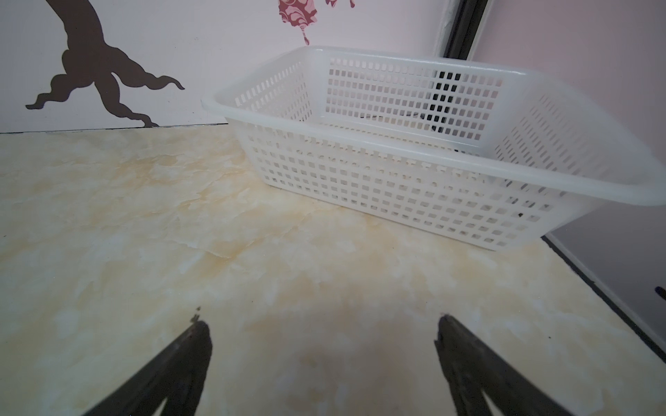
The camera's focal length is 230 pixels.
**Question:** Say the depth of pixel (516, 366). Tell me briefly.
**Answer:** Relative to the camera, pixel (516, 366) sits at a depth of 165 mm.

**Question:** Can you tell how far pixel (257, 76) is from the camera? Tell me briefly.
**Answer:** Pixel (257, 76) sits 285 mm from the camera.

**Question:** What distance separates pixel (197, 71) from the camera? Tell me briefly.
**Answer:** The distance between the lens and pixel (197, 71) is 419 mm.

**Question:** Guess how far pixel (365, 357) is from the lens. Tell me briefly.
**Answer:** From where the picture was taken, pixel (365, 357) is about 167 mm away.

